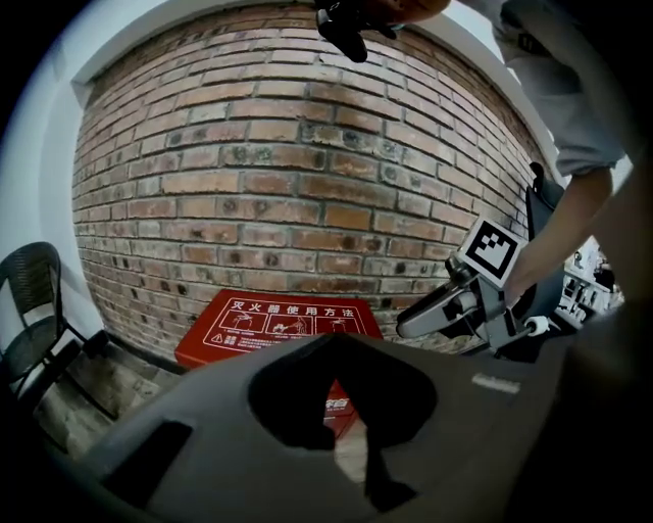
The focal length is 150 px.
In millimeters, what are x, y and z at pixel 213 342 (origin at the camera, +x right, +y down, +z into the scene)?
(-189, 136, 199)

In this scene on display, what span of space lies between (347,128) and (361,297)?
0.436 metres

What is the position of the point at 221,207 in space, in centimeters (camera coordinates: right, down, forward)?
(-24.8, -11.9, 30.3)

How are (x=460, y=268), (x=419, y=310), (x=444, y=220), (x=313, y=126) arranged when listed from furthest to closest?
1. (x=444, y=220)
2. (x=313, y=126)
3. (x=419, y=310)
4. (x=460, y=268)

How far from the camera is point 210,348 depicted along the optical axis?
0.616 ft

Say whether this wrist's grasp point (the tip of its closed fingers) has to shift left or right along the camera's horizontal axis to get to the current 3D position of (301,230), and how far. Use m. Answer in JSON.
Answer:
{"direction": "left", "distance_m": 0.072}

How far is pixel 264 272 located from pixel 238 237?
0.106 m

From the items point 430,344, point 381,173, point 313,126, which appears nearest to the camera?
point 313,126

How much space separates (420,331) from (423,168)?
396mm

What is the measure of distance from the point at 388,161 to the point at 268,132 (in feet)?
0.928

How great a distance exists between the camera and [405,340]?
0.532 metres

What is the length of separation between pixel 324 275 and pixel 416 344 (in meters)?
0.529

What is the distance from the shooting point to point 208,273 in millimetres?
344

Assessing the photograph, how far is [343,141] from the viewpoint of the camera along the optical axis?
0.295 m

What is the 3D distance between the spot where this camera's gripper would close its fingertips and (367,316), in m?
0.232

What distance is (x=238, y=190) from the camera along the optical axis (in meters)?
0.297

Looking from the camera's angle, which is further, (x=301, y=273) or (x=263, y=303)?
(x=301, y=273)

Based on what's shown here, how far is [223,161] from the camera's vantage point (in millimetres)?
271

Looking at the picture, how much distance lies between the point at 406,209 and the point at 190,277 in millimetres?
613

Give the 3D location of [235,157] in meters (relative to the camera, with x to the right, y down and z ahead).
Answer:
(-0.209, -0.226, 0.273)

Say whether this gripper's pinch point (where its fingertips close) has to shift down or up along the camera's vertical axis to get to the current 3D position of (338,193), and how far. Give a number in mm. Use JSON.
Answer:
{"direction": "up", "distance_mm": 203}

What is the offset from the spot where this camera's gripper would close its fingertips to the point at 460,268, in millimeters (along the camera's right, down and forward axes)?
(167, -42, 59)

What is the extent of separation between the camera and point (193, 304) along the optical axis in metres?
0.365

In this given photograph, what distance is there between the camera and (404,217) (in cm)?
37.1

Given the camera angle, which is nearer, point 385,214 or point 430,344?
point 385,214

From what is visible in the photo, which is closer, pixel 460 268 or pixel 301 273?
pixel 460 268

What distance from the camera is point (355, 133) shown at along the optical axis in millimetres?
292
